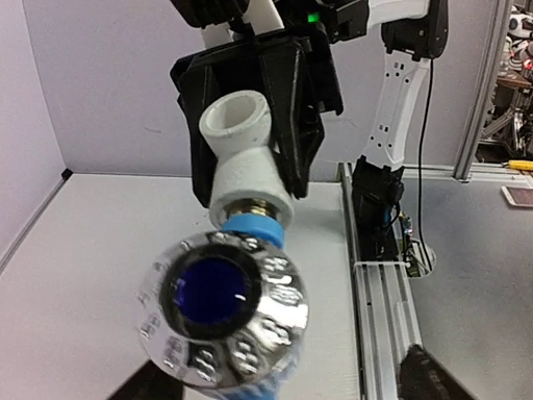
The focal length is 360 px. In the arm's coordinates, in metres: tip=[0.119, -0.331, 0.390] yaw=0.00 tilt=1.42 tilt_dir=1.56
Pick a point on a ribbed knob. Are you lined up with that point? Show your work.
Ribbed knob: pixel (223, 307)
Spot straight below the gripper: (297, 361)
Error right in the image ≈ -0.017 m
Error up in the image ≈ -0.003 m
Image right, in the arm's axes = (cos(yaw), sin(yaw)) = (cos(0.00), sin(0.00)) = (1.000, 0.000)
Image up, in the arm's axes = (-sin(yaw), cos(yaw)) = (0.000, 1.000)
Move = error right · image right + error up · image up = -0.017 · (1.000, 0.000) + (-0.003) · (0.000, 1.000) = (-0.017, -0.003) m
Goal = tip + move = (0.119, -0.331) + (-0.017, -0.003) = (0.102, -0.334) m
Length of the move = √((-0.017)² + (-0.003)²) = 0.017 m
Lined up (within 0.02 m)? 0.017 < 0.02, so yes
